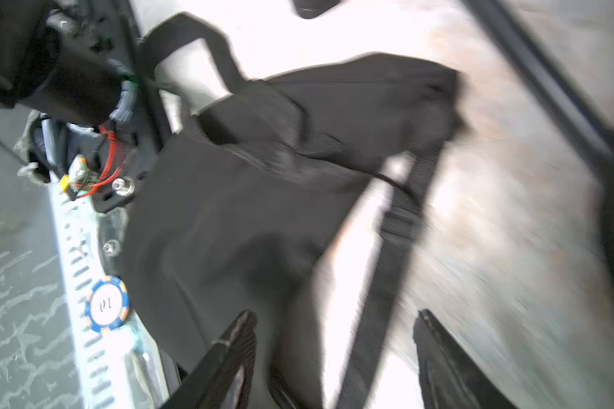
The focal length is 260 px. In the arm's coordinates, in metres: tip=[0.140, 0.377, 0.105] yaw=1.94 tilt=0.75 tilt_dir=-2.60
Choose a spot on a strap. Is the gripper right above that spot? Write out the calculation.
Strap: at (399, 226)
Where the gripper would land: (351, 292)
Gap right in the picture ≈ 0.034 m
Gap up in the picture ≈ 0.041 m
Picture right, in the arm's axes = (cos(yaw), sin(yaw)) = (cos(1.94), sin(1.94)) = (-0.361, 0.933)
Picture up, in the arm's axes = (-sin(yaw), cos(yaw)) = (-0.933, -0.361)
Move = gap right * picture right + gap up * picture up = 0.034 * (-0.361, 0.933) + 0.041 * (-0.933, -0.361) = (-0.051, 0.017) m
New position = tip + move = (0.140, 0.377) + (-0.051, 0.017) = (0.089, 0.394) m
Length of the move = sqrt((-0.051)^2 + 0.017^2) = 0.054 m
Lined up (within 0.02 m)? 0.054 >= 0.02, so no
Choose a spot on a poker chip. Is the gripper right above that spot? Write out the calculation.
Poker chip: at (106, 302)
Where the gripper would land: (351, 292)
Gap right in the picture ≈ -0.191 m
Gap up in the picture ≈ -0.012 m
Picture right, in the arm's axes = (cos(yaw), sin(yaw)) = (cos(1.94), sin(1.94)) = (-0.361, 0.933)
Picture up, in the arm's axes = (-sin(yaw), cos(yaw)) = (-0.933, -0.361)
Move = gap right * picture right + gap up * picture up = -0.191 * (-0.361, 0.933) + (-0.012) * (-0.933, -0.361) = (0.080, -0.174) m
New position = tip + move = (0.140, 0.377) + (0.080, -0.174) = (0.220, 0.203) m
Length of the move = sqrt(0.080^2 + (-0.174)^2) = 0.192 m
Lined up (within 0.02 m)? 0.192 >= 0.02, so no
